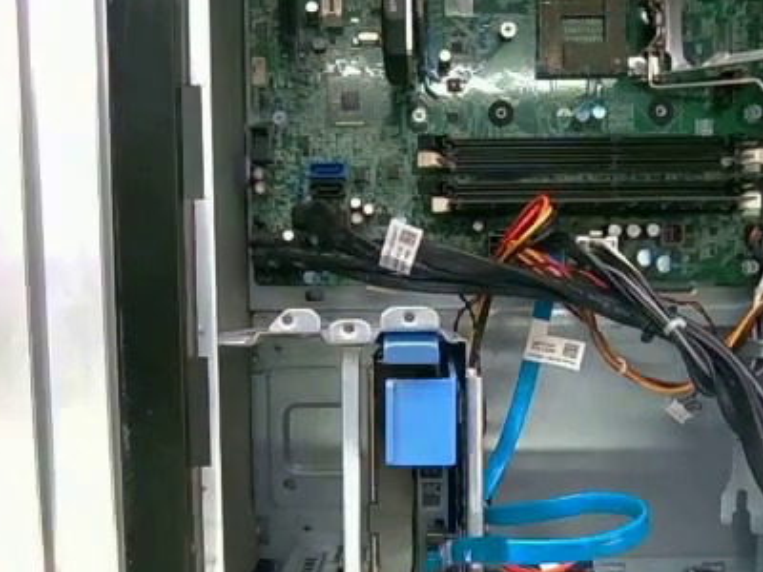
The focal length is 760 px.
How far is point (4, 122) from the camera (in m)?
0.381
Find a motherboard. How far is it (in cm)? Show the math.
Location: (449, 40)
Opposite edges: (250, 88), (762, 88)
Apparent size = 762 - 250 = 512 px
Actual size ≈ 24.0 cm
Distance = focal length * actual size / apparent size = 760 * 24.0 / 512 = 35.6 cm
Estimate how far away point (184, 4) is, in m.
0.209
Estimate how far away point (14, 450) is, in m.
0.394
